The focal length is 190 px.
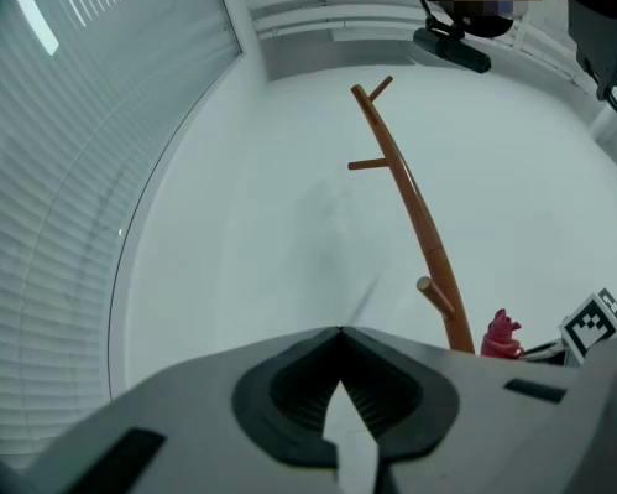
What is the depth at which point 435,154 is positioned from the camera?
52.4 centimetres

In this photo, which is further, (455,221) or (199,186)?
(199,186)

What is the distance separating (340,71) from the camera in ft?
2.94

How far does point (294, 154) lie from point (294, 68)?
3.192ft

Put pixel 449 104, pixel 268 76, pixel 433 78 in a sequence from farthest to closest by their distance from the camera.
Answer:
pixel 268 76 > pixel 433 78 > pixel 449 104

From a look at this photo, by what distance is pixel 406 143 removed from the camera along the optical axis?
0.57 meters

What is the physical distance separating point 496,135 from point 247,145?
1116 mm

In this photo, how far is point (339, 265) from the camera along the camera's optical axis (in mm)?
487

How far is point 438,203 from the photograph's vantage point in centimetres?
46.8

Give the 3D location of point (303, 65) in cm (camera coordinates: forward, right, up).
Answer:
(100.2, -8.4, 128.4)

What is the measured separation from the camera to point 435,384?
0.155 feet

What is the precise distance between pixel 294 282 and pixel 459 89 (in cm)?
130.5

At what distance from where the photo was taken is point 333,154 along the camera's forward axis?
0.63 m

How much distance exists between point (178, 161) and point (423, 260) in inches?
27.15

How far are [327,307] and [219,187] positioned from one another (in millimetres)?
509

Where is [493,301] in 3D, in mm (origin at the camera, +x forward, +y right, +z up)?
(343, 483, -155)

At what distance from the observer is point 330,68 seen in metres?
0.93

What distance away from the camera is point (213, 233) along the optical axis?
55.3 centimetres

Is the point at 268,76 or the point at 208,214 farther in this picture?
the point at 268,76

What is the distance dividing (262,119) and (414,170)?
2.489 feet

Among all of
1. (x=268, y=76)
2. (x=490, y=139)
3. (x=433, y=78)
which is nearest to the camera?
(x=490, y=139)

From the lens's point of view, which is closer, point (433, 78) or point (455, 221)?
point (455, 221)

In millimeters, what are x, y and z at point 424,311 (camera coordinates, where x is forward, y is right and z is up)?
(394, 281, -164)
